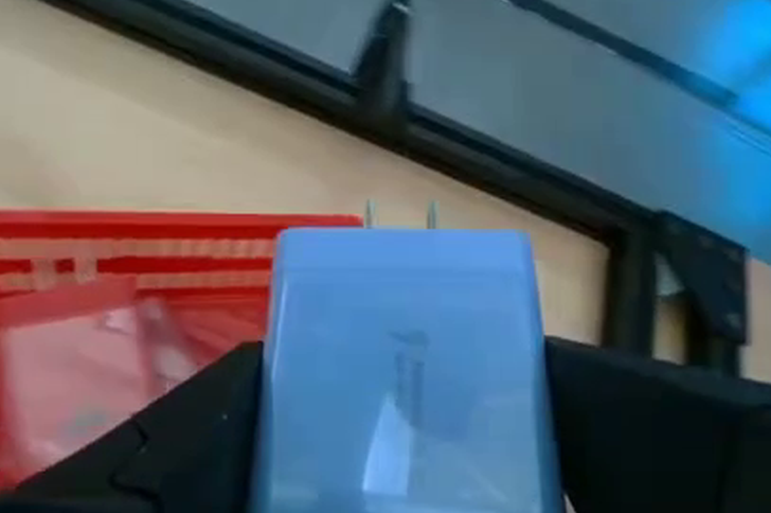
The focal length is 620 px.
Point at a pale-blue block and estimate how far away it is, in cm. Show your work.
Position in the image: (402, 336)
Opposite edges: (261, 401), (549, 414)
Span in pixels = sqrt((549 - 261)^2 + (414 - 401)^2) = 288 px
Real span ≈ 4.3 cm
Depth = focal length * real span / span in pixels = 620 * 4.3 / 288 = 9.3 cm
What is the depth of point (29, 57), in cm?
27.9
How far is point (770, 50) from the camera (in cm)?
200.7
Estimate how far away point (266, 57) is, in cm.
30.0
